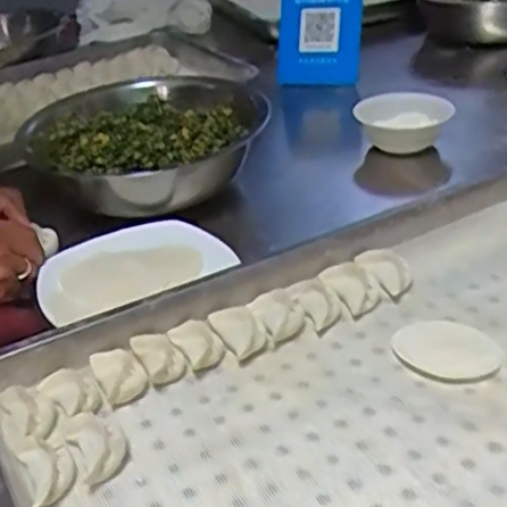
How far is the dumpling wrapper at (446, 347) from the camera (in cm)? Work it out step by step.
Edge pixels: (391, 338), (501, 362)
True size ≈ 8.9 cm
Apparent size = sqrt((501 - 391)^2 + (362 - 338)^2) = 113 px
Focal length ≈ 740 px
Distance = focal length * true size / apparent size = 740 * 8.9 / 113 = 58.3 cm
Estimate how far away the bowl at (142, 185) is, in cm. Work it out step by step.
Edge pixels: (14, 143), (270, 115)
True size ≈ 30.4 cm
Apparent size = sqrt((270 - 14)^2 + (143 - 115)^2) = 258 px
Distance = focal length * true size / apparent size = 740 * 30.4 / 258 = 87.2 cm
